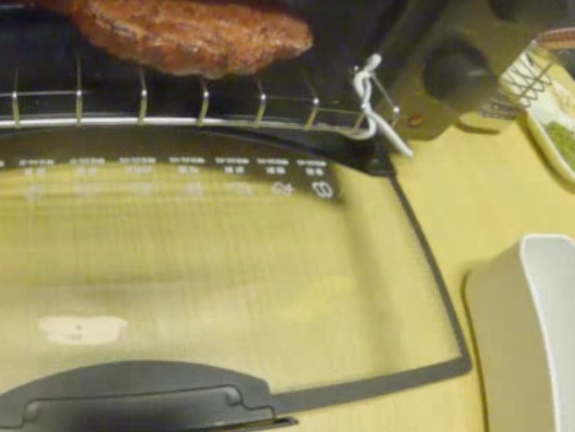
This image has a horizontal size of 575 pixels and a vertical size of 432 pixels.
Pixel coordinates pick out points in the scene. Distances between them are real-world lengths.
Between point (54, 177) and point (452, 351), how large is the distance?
0.724ft

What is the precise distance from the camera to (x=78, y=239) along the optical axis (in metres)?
0.181

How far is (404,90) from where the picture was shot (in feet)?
0.754

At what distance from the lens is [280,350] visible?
18.9 cm

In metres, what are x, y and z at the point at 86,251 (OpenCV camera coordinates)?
(-0.083, 0.017, 0.179)

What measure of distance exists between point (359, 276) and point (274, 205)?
5.7 centimetres

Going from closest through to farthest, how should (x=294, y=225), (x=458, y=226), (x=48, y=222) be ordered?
(x=48, y=222) < (x=294, y=225) < (x=458, y=226)

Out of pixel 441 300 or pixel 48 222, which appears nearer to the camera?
pixel 48 222

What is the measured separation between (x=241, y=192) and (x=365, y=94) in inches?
3.32

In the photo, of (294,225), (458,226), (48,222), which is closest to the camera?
(48,222)

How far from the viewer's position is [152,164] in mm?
216

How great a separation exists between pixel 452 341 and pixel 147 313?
0.157 metres

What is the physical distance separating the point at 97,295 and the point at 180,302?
34 mm

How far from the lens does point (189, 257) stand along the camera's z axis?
196mm

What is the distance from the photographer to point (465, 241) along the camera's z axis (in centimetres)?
27.6

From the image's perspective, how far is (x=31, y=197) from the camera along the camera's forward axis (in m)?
0.182

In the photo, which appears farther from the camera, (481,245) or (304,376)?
(481,245)

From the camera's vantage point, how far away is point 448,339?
0.741 feet

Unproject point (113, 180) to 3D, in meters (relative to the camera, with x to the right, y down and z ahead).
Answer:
(-0.079, -0.019, 0.203)

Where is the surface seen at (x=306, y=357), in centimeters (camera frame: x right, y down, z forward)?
(1.1, 6.7, 19.1)

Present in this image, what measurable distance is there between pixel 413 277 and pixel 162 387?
14.5 cm

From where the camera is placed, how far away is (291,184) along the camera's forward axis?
240mm

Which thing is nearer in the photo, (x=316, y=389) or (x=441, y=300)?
(x=316, y=389)
